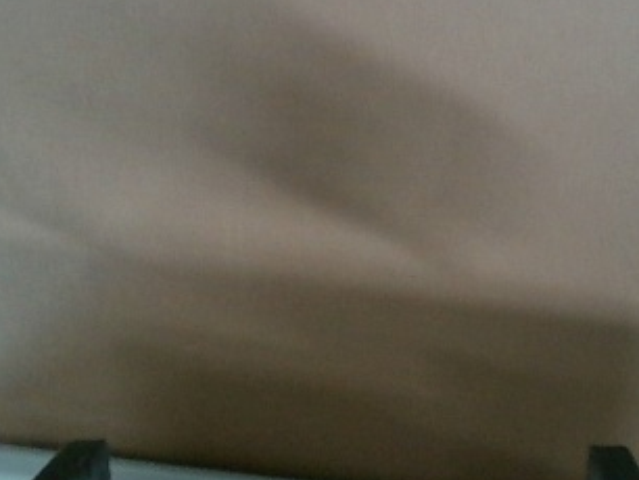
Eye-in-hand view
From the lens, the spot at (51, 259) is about 0.246 metres away.
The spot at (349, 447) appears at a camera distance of 0.270 metres.
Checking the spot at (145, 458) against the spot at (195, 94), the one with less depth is the spot at (195, 94).
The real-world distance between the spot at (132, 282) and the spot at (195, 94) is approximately 0.066 metres.
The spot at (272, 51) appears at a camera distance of 0.198 metres.
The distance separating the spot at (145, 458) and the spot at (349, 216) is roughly 0.125 metres.
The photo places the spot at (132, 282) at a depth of 0.246 metres.
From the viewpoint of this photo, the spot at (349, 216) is 0.221 metres away.
